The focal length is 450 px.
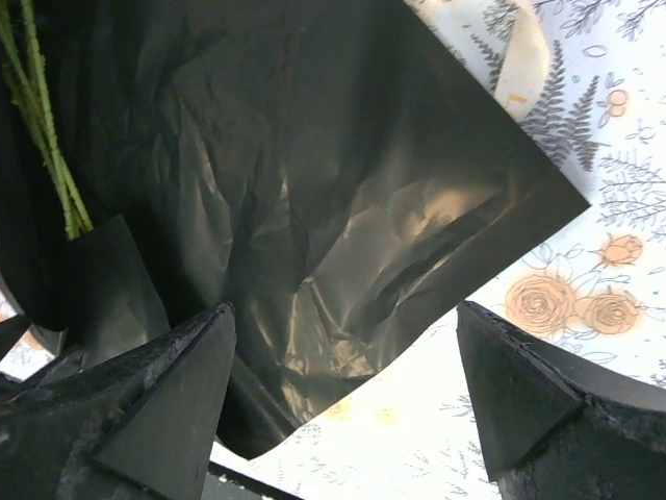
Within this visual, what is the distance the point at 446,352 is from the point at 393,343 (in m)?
0.037

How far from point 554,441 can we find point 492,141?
0.207 meters

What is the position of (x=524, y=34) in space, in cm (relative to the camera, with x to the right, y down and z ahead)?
(10.3, -11.5, 23.6)

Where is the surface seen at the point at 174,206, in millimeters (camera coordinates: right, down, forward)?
(-120, -33, 345)

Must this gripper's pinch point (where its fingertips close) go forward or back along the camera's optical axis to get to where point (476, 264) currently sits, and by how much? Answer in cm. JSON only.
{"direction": "forward", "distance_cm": 13.0}

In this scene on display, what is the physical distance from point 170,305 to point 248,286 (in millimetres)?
69

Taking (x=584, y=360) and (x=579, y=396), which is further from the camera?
(x=584, y=360)

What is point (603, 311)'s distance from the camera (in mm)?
262

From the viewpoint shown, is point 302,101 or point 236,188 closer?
point 302,101

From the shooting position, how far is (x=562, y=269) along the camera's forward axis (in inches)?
10.35

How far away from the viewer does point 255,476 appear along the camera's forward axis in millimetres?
405

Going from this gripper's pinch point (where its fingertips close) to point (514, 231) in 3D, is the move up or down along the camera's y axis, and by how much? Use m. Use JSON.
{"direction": "up", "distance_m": 0.031}

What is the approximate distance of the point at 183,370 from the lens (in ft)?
0.338

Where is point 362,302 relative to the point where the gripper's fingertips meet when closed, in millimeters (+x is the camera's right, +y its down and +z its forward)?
(17, 17, 165)

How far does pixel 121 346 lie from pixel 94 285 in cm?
5.6

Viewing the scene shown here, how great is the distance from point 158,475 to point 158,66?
0.970 feet

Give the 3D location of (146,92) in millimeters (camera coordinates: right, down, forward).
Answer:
(-133, -112, 324)

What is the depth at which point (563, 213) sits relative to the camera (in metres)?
0.252

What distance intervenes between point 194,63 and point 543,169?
233mm

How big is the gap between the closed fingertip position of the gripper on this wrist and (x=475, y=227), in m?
0.153

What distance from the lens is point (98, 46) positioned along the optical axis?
0.323 metres

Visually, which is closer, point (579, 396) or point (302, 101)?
point (579, 396)

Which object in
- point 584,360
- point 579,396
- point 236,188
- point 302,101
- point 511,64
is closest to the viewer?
point 579,396

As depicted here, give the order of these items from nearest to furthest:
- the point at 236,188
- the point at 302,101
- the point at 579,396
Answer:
the point at 579,396 → the point at 302,101 → the point at 236,188

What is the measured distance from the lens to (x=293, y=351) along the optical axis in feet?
1.137

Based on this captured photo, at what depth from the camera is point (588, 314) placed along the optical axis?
0.265 metres

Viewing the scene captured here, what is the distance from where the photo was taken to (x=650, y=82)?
22.3 cm
